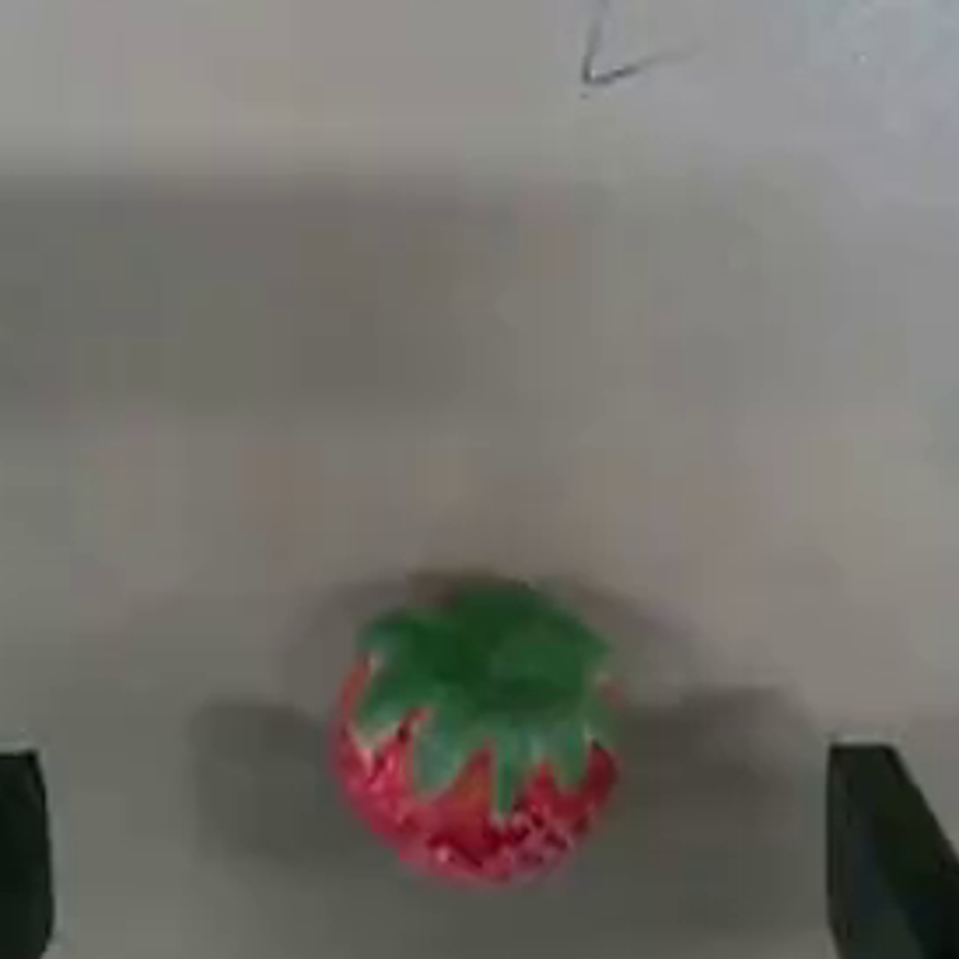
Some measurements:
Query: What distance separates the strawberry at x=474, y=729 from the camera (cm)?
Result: Along the camera's viewing axis, the strawberry at x=474, y=729 is 14.7 cm out.
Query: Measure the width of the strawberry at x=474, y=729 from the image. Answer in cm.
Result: To fit around the strawberry at x=474, y=729, the fingers should spread 3.2 cm.
